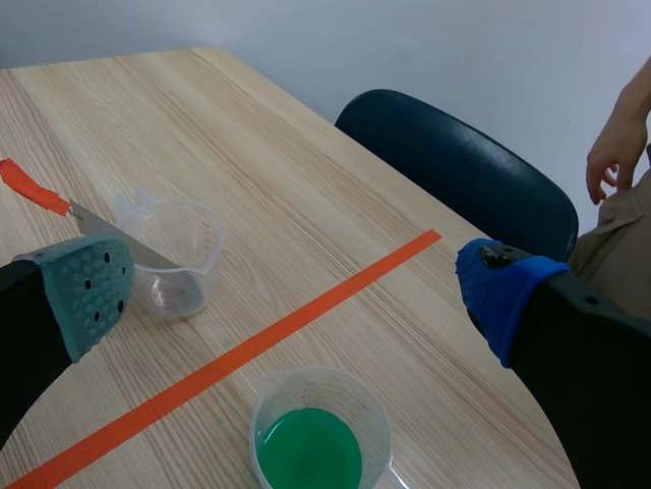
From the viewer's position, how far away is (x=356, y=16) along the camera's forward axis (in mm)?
841

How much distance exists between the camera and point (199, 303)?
0.386 metres

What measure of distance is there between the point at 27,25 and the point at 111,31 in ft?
0.487

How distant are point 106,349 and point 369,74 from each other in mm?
817

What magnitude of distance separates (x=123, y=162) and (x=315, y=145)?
0.931ft

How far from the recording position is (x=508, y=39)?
91.5 centimetres

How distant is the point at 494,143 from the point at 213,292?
464 mm

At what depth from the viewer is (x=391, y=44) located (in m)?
0.892

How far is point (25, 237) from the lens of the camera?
421mm

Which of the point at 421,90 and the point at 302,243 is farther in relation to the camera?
the point at 421,90

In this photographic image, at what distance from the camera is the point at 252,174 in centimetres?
56.5

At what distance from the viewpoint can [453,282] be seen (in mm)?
484

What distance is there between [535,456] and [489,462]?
0.046 m

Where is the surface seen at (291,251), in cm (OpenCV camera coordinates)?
(-4.8, 1.0, 47.5)

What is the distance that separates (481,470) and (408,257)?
0.244m

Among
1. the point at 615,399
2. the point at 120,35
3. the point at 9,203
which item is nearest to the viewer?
the point at 615,399

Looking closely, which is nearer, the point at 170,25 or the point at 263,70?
the point at 170,25

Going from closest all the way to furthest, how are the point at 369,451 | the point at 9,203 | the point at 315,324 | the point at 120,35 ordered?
1. the point at 369,451
2. the point at 315,324
3. the point at 9,203
4. the point at 120,35

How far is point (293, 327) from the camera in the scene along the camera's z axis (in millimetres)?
402

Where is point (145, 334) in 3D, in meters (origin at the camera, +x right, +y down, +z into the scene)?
(-0.173, 0.086, 0.368)

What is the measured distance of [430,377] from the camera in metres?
0.388

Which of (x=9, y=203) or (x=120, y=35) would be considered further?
(x=120, y=35)

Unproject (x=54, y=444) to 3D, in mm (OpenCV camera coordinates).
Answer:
(-208, 152, 294)
